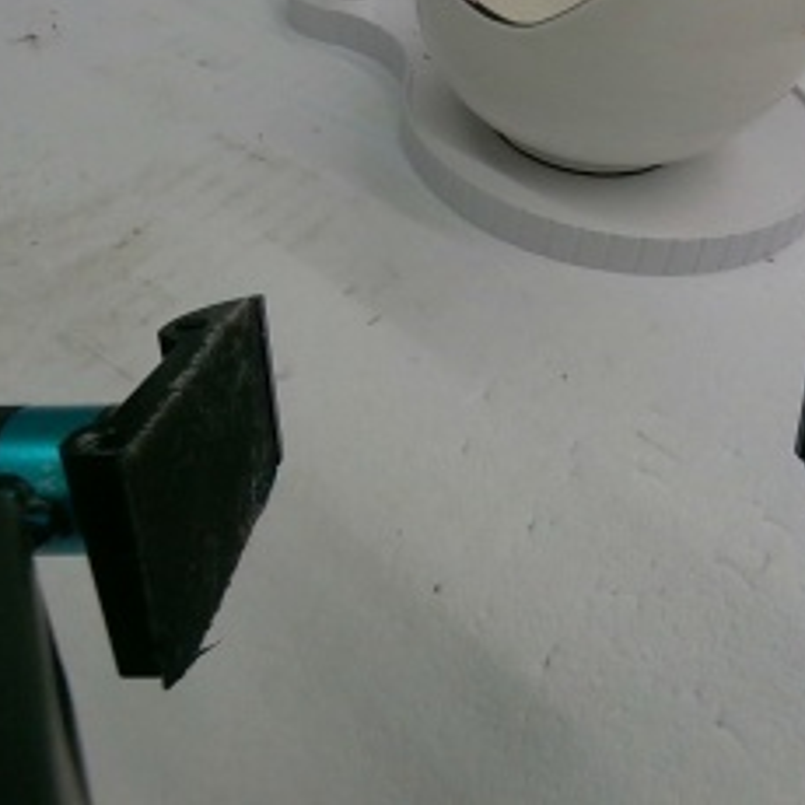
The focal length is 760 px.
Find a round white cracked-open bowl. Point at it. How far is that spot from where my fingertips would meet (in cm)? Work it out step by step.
Where the fingertips would meet: at (539, 428), depth ≈ 11.2 cm
Round white cracked-open bowl: at (617, 61), depth ≈ 20.5 cm
Forward = object depth - fingertip depth = 20.5 - 11.2 = 9.3 cm
Right of the fingertips ≈ 2.9 cm
Down from the fingertips ≈ -9.4 cm
Total distance = √(forward² + right² + down²) = √(9.3² + 2.9² + (-9.4)²) = 13.5 cm
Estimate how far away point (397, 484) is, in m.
0.19
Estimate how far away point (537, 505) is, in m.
0.19
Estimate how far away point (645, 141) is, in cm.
23.1
